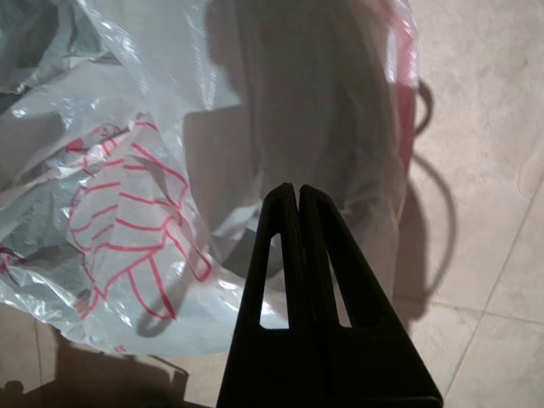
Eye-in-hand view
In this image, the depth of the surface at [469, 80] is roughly 43.5 cm.
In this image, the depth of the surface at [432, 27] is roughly 41.9 cm.
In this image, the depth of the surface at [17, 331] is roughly 62.5 cm.
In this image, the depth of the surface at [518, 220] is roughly 48.5 cm.
